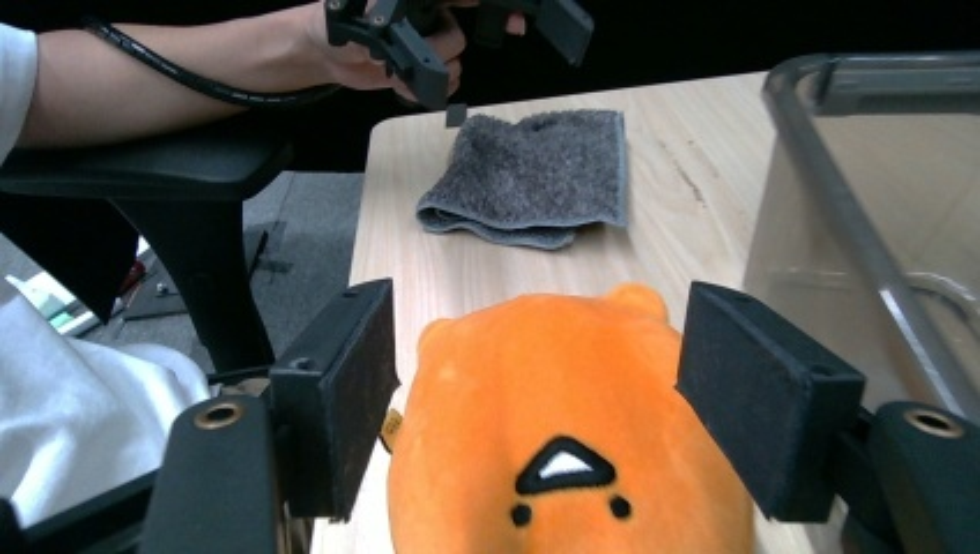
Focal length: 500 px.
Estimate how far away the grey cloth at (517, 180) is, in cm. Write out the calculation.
Real span ≈ 13.9 cm
Edge pixels: (440, 180), (625, 180)
Span in the image = 625 - 440 = 185 px
Distance from the camera = focal length × real span / span in the image = 500 × 13.9 / 185 = 37.6 cm
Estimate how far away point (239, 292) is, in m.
0.505
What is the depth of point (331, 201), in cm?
161.0
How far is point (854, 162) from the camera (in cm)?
26.9
